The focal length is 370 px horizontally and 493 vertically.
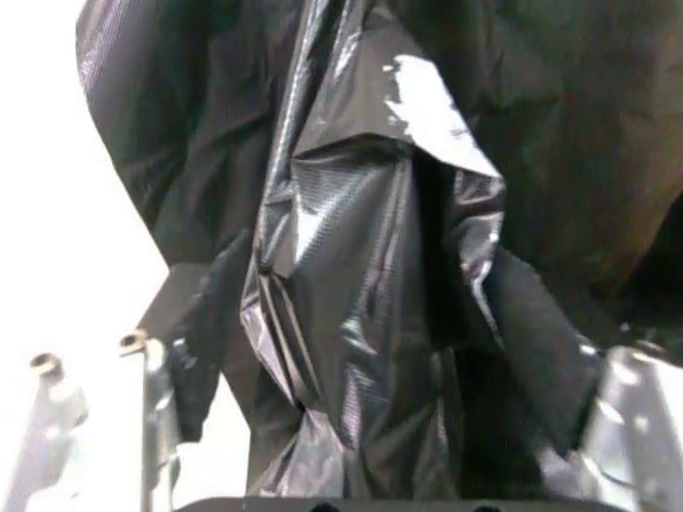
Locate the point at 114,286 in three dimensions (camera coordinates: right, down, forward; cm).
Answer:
(-14.9, 1.5, 23.9)

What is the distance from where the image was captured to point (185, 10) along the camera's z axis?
6.01 inches

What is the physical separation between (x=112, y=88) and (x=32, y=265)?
0.424ft

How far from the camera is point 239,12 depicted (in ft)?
0.526

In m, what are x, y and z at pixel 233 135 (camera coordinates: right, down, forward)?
(-0.052, -0.044, 0.179)

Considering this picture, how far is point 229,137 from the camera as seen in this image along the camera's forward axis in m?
0.180

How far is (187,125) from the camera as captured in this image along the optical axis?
0.173 metres

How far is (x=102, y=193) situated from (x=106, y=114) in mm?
65

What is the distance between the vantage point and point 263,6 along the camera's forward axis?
0.527 ft

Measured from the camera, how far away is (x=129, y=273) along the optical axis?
236mm

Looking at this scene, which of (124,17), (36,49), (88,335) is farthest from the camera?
(88,335)

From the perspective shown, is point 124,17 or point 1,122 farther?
point 1,122

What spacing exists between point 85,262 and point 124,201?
0.145 ft

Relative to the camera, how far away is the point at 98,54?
152 millimetres

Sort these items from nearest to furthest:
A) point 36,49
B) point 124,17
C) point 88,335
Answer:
point 124,17 < point 36,49 < point 88,335

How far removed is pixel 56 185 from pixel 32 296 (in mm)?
68

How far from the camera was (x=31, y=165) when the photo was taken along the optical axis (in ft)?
0.656

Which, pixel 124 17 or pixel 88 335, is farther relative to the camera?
pixel 88 335

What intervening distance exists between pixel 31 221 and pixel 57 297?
0.043 metres

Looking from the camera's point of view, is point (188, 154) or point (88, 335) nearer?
point (188, 154)

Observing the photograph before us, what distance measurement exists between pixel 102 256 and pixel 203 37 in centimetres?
13.4

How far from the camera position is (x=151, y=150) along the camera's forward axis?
0.173 meters

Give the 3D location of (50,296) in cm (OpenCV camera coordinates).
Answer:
(-19.0, 2.0, 23.5)
